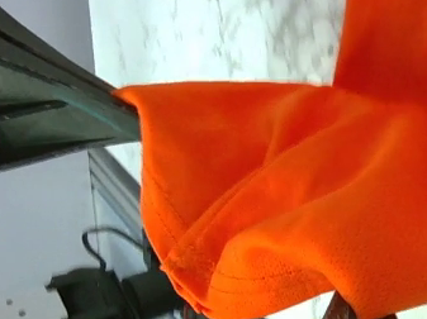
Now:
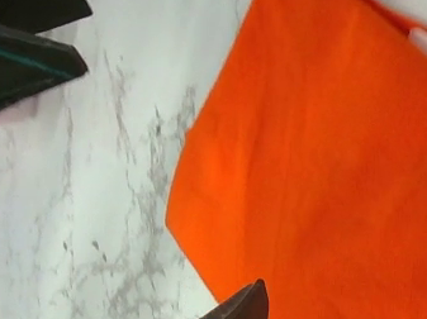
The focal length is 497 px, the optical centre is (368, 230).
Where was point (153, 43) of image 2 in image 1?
out of view
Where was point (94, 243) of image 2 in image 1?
out of view
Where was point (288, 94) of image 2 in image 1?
out of view
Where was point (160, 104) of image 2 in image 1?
out of view
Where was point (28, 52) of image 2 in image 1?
moved
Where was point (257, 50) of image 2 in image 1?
out of view
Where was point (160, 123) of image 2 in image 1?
out of view
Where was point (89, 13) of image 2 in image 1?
out of view
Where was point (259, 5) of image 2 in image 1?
out of view
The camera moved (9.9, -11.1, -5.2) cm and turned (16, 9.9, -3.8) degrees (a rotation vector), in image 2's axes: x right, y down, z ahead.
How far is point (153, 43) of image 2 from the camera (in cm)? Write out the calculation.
Same point in image 1: out of view, so can't triangulate
Depth ~ 39.7 cm
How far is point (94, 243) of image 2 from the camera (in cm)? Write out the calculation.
Same point in image 1: out of view, so can't triangulate
Depth ~ 45.8 cm
